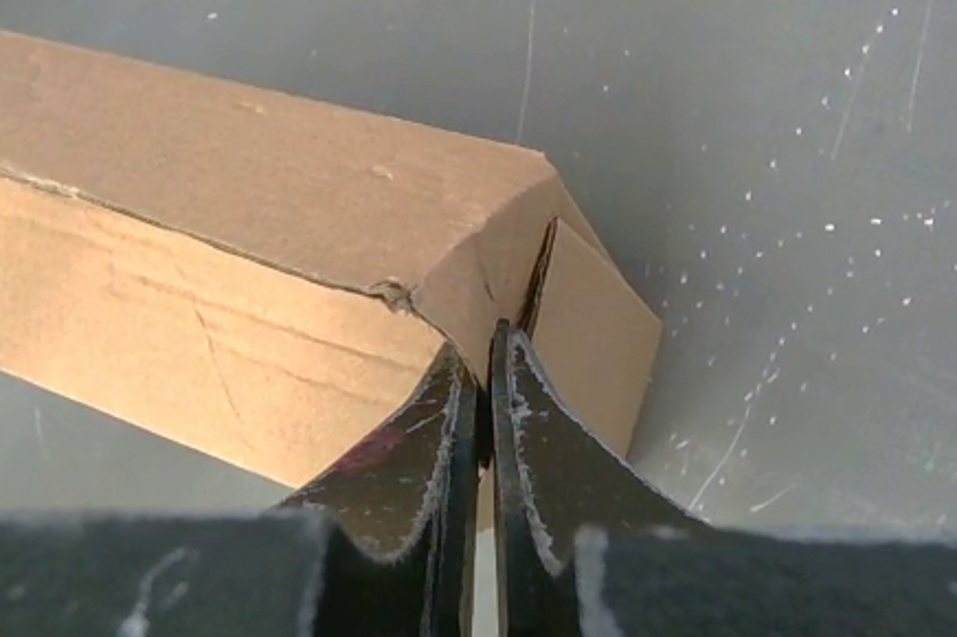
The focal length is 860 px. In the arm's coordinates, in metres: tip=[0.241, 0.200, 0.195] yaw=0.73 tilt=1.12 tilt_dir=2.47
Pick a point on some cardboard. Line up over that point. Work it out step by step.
Cardboard: pixel (279, 240)
Going straight down, the gripper lands at: (640, 386)
Gap right in the image ≈ -0.032 m
Gap up in the image ≈ 0.018 m
Image right, in the arm's axes = (cos(yaw), sin(yaw)) = (cos(0.73), sin(0.73)) = (0.745, 0.667)
Image up, in the arm's axes = (-sin(yaw), cos(yaw)) = (-0.667, 0.745)
Move = gap right * image right + gap up * image up = -0.032 * (0.745, 0.667) + 0.018 * (-0.667, 0.745) = (-0.036, -0.008) m
New position = tip + move = (0.241, 0.200) + (-0.036, -0.008) = (0.205, 0.192) m
Length of the move = sqrt((-0.036)^2 + (-0.008)^2) = 0.037 m
Lined up before moving (within 0.02 m)? 0.037 >= 0.02, so no
